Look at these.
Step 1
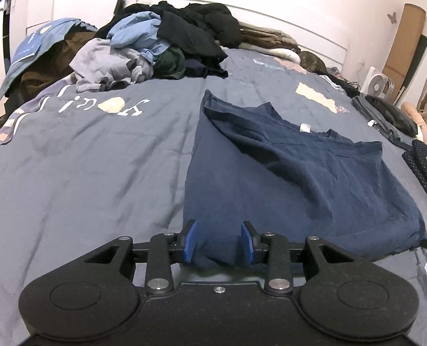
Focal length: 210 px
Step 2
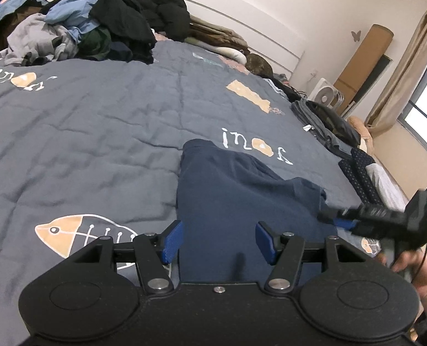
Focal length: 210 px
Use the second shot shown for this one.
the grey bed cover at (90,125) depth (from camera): 251 mm.
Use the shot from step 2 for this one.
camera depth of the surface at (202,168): 256 mm.
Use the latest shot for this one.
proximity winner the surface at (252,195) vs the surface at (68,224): The surface at (68,224).
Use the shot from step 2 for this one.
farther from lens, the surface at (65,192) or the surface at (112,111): The surface at (112,111).
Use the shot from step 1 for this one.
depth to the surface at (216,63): 614 mm.
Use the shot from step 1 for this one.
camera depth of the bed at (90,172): 242 mm.
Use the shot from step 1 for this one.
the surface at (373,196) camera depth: 311 mm.
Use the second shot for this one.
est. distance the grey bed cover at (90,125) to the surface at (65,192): 121 mm.
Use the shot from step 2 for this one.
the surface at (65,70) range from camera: 323 mm.
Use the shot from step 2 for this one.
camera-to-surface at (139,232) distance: 186 mm.
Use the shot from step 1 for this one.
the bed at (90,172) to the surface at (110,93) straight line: 252 mm.
